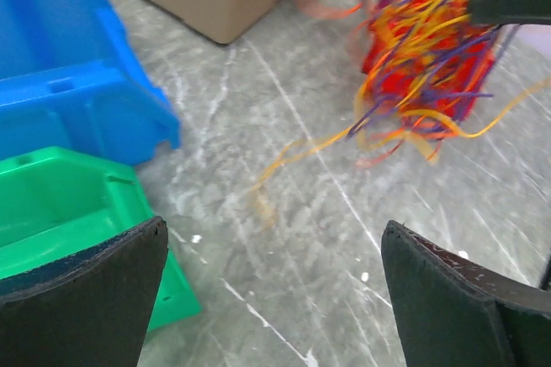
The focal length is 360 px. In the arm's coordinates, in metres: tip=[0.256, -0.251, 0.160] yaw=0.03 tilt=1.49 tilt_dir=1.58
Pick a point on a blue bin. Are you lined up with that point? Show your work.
Blue bin: at (44, 85)
Spot straight below the gripper: (236, 314)
Error right in the picture ≈ -0.126 m
Error up in the picture ≈ 0.083 m
Picture right, in the arm's axes = (cos(yaw), sin(yaw)) = (cos(0.03), sin(0.03)) = (1.000, 0.030)
Picture up, in the arm's axes = (-sin(yaw), cos(yaw)) = (-0.030, 1.000)
Move = error right × picture right + error up × picture up = -0.126 × (1.000, 0.030) + 0.083 × (-0.030, 1.000) = (-0.128, 0.079) m
Target = tip + move = (0.256, -0.251) + (-0.128, 0.079) = (0.128, -0.172) m
Distance to move = √((-0.128)² + 0.079²) = 0.150 m
Lined up (within 0.02 m)? 0.150 ≥ 0.02, so no
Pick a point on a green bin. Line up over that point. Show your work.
Green bin: at (29, 208)
Spot straight below the gripper: (236, 314)
Error right in the picture ≈ -0.144 m
Error up in the picture ≈ 0.045 m
Picture right, in the arm's axes = (cos(yaw), sin(yaw)) = (cos(0.03), sin(0.03)) = (1.000, 0.030)
Picture up, in the arm's axes = (-sin(yaw), cos(yaw)) = (-0.030, 1.000)
Move = error right × picture right + error up × picture up = -0.144 × (1.000, 0.030) + 0.045 × (-0.030, 1.000) = (-0.145, 0.041) m
Target = tip + move = (0.256, -0.251) + (-0.145, 0.041) = (0.111, -0.210) m
Distance to move = √((-0.145)² + 0.041²) = 0.151 m
Already lined up (within 0.02 m)? 0.151 ≥ 0.02, so no
